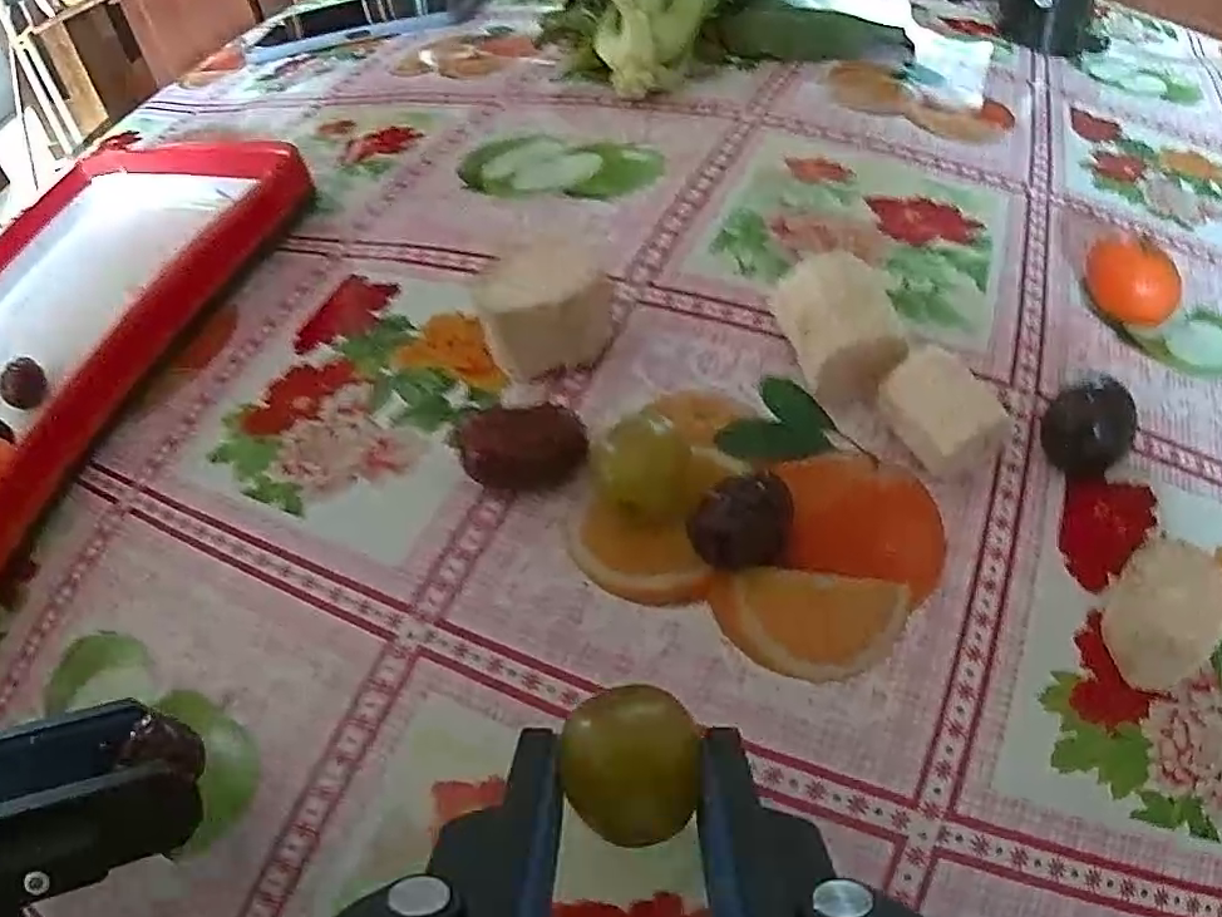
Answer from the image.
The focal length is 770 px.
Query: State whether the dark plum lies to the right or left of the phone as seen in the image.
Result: right
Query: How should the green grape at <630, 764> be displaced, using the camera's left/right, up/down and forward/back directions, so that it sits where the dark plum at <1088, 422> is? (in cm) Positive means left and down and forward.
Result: [-11, -6, 6]
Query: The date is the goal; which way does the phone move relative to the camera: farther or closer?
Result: closer
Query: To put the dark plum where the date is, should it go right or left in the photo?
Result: left
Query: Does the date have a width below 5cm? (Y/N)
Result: Y
